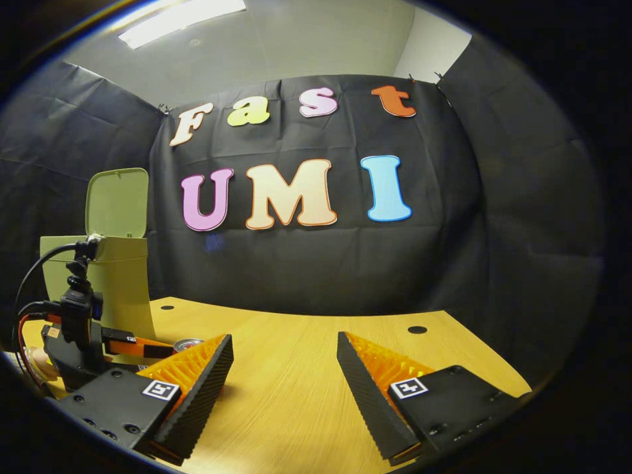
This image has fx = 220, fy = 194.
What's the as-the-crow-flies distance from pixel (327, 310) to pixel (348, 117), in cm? I'd say 96.8 cm.
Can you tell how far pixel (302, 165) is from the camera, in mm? About 874 mm from the camera.
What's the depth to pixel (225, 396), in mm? About 227 mm from the camera.
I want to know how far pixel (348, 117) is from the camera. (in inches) Maybe 35.2 in.
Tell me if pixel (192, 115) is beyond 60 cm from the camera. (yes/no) Yes.
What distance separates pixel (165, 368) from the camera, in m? About 0.071 m.
